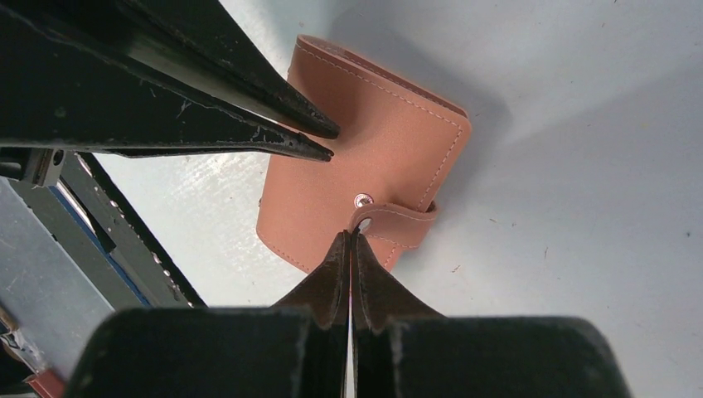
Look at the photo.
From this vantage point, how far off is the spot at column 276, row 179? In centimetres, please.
about 16.9cm
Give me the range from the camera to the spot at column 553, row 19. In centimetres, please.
about 11.8cm
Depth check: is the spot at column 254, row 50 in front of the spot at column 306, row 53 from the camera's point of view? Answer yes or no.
yes
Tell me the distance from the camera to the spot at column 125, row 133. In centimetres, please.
about 7.5cm
